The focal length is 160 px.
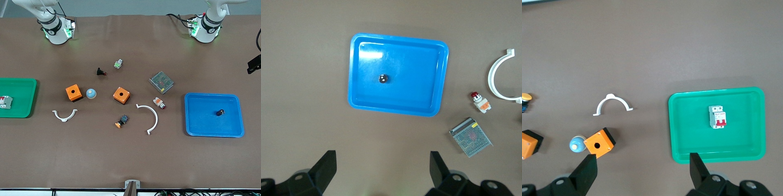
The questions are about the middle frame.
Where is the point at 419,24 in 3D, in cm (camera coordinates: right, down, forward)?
(9.8, -25.2, 54.9)

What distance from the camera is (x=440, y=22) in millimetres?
545

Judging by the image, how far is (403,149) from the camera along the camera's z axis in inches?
25.20

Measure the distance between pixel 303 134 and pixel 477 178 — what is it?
73.9 centimetres

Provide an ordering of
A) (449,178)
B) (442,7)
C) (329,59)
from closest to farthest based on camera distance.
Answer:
(449,178) < (442,7) < (329,59)

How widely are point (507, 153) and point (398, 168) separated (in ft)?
1.455

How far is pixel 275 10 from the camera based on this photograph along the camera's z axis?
21.98 inches

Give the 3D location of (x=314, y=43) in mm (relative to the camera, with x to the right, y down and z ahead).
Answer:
(-277, -196, 574)

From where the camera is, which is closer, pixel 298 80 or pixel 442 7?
pixel 442 7

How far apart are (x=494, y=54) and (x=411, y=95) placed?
0.325 metres

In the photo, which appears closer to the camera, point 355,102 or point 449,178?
point 449,178

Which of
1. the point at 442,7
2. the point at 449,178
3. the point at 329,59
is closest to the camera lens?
the point at 449,178

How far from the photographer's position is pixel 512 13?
1.741 ft

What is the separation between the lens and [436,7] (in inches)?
21.10

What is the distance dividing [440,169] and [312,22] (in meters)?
0.631

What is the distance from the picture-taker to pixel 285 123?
637mm

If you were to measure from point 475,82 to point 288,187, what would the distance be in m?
0.618

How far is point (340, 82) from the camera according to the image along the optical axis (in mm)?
598

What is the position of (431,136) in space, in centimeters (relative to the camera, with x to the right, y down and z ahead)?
(15.9, 15.2, 62.4)

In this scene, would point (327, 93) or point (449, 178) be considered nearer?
point (449, 178)

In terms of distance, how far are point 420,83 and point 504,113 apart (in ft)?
1.127

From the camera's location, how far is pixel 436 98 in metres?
0.569

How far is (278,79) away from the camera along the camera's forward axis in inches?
23.80
